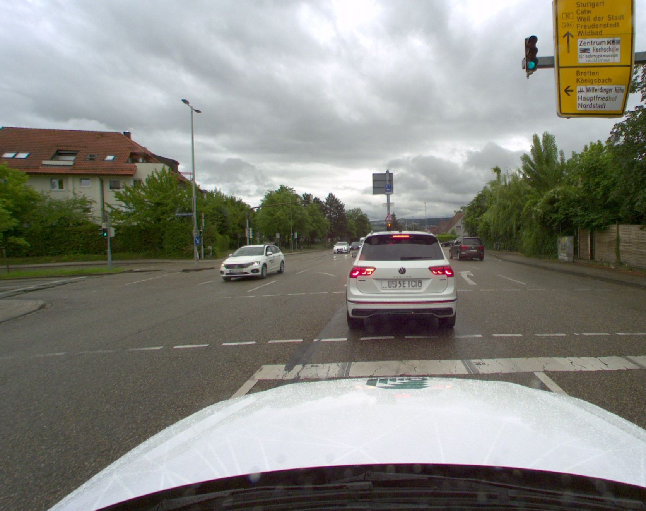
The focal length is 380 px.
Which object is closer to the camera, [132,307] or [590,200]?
[132,307]

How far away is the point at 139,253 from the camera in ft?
125

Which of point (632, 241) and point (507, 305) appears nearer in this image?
point (507, 305)

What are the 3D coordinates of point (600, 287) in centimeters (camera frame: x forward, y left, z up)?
(1011, -845, -101)

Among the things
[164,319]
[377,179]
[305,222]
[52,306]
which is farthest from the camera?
[305,222]

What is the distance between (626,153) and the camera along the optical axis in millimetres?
12389

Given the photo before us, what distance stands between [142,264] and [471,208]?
36.1 m

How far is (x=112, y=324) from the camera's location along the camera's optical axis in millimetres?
8711

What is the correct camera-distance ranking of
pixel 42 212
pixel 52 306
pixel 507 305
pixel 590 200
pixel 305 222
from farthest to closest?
1. pixel 305 222
2. pixel 42 212
3. pixel 590 200
4. pixel 52 306
5. pixel 507 305

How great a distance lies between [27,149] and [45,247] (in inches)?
570

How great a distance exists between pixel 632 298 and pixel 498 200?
24.4 m

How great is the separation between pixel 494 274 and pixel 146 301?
12.1m

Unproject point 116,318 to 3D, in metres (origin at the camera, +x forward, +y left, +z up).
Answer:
(9.48, 4.45, -1.34)

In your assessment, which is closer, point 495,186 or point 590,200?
point 590,200

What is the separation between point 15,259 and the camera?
38.2m

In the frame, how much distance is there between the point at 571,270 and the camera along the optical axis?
14.6m

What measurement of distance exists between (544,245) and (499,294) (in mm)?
15570

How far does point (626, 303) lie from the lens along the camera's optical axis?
24.6 feet

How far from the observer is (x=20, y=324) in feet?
32.1

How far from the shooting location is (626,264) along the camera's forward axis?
46.2ft

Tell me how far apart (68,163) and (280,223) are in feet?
86.7

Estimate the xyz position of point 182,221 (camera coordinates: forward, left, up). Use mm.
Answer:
(39089, 12998, 3299)

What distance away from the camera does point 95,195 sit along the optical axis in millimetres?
44183
